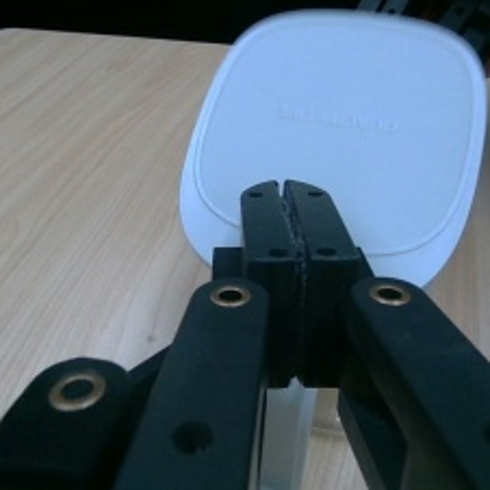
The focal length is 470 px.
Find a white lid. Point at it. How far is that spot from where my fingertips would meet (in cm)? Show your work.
Where the fingertips would meet: at (289, 238), depth ≈ 11.2 cm
White lid: at (343, 107), depth ≈ 15.6 cm
Ahead = object depth - fingertip depth = 15.6 - 11.2 = 4.4 cm
Right of the fingertips ≈ 2.2 cm
Down from the fingertips ≈ -4.3 cm
Total distance = sqrt(ahead^2 + right^2 + down^2) = sqrt(4.4^2 + 2.2^2 + (-4.3)^2) = 6.5 cm
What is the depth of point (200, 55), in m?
0.480
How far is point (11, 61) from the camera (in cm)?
48.1
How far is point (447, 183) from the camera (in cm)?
13.1
